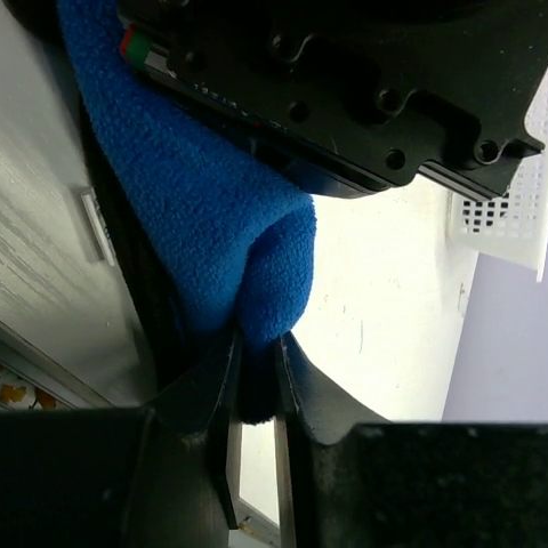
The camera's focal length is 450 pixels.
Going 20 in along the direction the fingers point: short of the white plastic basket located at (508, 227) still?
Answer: No.
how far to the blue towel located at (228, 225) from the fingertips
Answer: 1.8 in.
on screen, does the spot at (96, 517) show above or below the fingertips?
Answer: Below.
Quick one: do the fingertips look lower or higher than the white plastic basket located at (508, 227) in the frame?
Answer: Lower.
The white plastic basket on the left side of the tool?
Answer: No.
